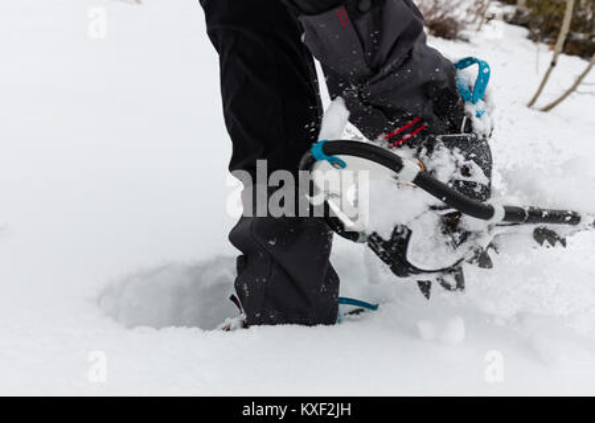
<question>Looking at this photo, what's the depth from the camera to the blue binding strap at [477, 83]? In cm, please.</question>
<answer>164.1 cm</answer>
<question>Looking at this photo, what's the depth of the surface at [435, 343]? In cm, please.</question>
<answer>166.7 cm</answer>
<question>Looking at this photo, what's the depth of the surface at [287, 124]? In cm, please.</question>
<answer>183.4 cm</answer>
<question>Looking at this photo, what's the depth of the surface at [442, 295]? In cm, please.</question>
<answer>183.4 cm</answer>
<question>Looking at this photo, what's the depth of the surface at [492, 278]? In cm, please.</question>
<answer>186.8 cm</answer>
